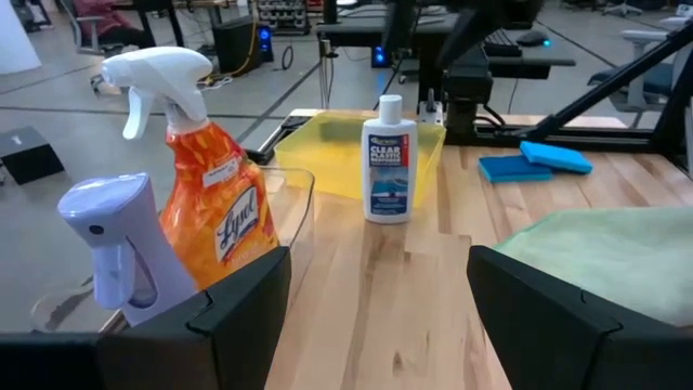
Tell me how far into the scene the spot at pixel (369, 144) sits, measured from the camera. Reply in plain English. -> From the viewpoint of this photo, the spot at pixel (369, 144) is 44 centimeters away.
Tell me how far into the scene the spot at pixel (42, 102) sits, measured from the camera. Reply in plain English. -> From the viewpoint of this photo, the spot at pixel (42, 102) is 382 centimeters away.
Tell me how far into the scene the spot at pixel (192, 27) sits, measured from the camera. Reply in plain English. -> From the viewpoint of this photo, the spot at pixel (192, 27) is 484 centimeters away.
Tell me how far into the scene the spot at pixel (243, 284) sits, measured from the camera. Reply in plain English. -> From the viewpoint of this photo, the spot at pixel (243, 284) is 8 centimeters away.
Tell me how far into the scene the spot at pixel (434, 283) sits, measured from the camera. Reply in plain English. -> From the viewpoint of this photo, the spot at pixel (434, 283) is 41 centimeters away.
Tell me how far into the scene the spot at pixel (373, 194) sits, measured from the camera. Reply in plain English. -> From the viewpoint of this photo, the spot at pixel (373, 194) is 48 centimeters away.
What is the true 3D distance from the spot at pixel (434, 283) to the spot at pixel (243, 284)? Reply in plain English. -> The distance separating the spot at pixel (434, 283) and the spot at pixel (243, 284) is roughly 36 centimeters.
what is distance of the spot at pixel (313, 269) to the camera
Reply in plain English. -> In camera coordinates, the spot at pixel (313, 269) has a depth of 43 centimeters.
